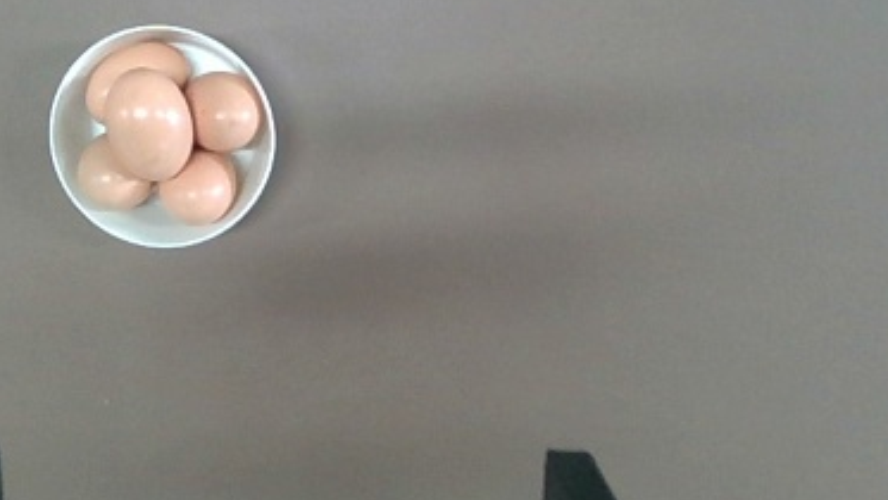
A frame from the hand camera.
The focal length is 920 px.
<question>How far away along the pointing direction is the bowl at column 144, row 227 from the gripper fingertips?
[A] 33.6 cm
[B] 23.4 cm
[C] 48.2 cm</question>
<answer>[A] 33.6 cm</answer>
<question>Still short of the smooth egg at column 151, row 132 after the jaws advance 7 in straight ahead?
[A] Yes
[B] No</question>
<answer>[A] Yes</answer>
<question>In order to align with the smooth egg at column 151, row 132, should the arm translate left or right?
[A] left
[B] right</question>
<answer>[A] left</answer>
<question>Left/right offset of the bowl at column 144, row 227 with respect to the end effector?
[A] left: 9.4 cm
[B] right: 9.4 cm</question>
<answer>[A] left: 9.4 cm</answer>
